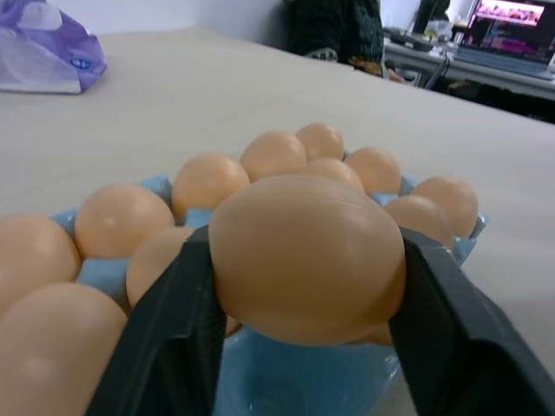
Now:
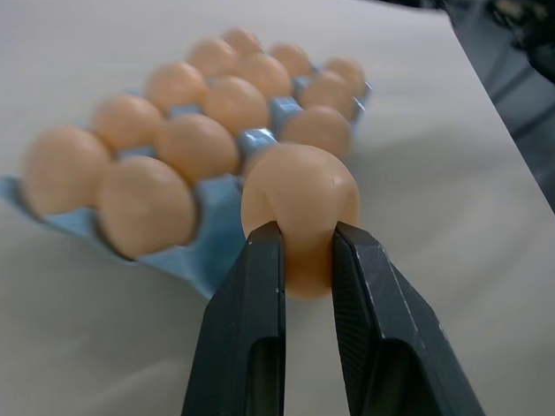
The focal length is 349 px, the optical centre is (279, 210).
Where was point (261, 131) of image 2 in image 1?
hidden
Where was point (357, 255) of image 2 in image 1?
on the gripper
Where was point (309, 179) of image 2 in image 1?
moved
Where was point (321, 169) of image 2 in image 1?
moved
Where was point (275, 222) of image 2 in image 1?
moved
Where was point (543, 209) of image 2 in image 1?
out of view
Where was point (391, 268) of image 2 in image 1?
on the gripper
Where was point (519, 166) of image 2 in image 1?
out of view
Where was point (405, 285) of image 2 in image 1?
on the gripper
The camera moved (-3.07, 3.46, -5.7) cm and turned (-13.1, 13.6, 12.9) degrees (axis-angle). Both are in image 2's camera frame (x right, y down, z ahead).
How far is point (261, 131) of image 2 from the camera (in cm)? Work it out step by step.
In image 1: hidden, so can't triangulate
Estimated depth ≈ 17.8 cm
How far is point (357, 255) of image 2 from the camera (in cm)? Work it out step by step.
In image 1: it moves with the camera, so can't triangulate
Estimated depth ≈ 7.3 cm
